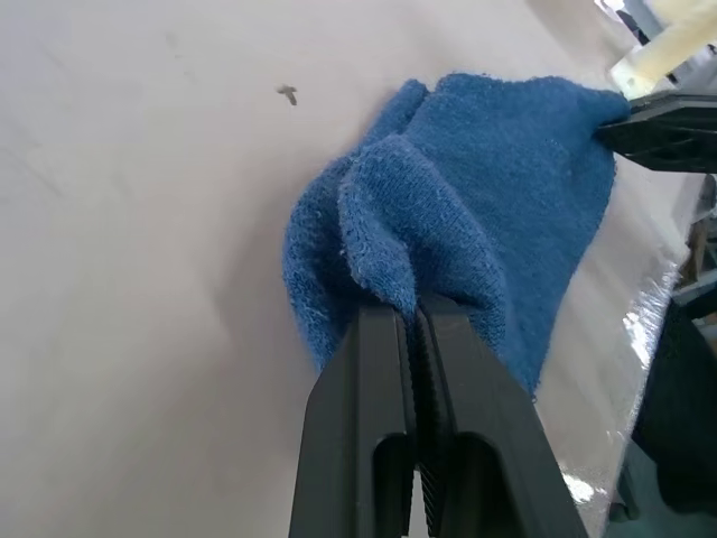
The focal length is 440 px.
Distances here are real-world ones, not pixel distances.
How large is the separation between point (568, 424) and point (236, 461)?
4.82 inches

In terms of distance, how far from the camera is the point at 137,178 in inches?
4.19

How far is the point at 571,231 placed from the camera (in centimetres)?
15.9

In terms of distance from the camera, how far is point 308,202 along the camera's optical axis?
116 mm

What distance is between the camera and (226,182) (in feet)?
0.387

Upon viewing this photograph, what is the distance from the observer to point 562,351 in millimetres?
176

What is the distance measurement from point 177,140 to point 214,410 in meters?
0.071

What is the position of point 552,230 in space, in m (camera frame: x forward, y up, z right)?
(0.153, 0.014, 0.068)

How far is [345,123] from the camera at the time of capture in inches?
6.25

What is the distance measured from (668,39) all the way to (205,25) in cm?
42.9

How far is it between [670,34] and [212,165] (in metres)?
0.454

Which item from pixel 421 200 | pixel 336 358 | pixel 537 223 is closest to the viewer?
pixel 336 358

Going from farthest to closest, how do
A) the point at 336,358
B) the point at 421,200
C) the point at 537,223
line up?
1. the point at 537,223
2. the point at 421,200
3. the point at 336,358

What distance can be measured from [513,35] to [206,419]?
1.054ft

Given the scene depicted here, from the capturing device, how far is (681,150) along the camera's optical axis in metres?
0.182

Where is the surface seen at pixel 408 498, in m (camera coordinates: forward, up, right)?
(0.064, -0.034, 0.007)

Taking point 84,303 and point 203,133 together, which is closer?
point 84,303

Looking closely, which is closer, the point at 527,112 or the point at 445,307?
the point at 445,307

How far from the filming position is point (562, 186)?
0.165 m

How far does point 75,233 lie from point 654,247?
309 mm

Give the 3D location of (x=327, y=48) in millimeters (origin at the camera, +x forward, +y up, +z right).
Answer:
(172, 87, -13)

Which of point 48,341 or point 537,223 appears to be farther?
point 537,223

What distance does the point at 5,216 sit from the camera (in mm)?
87
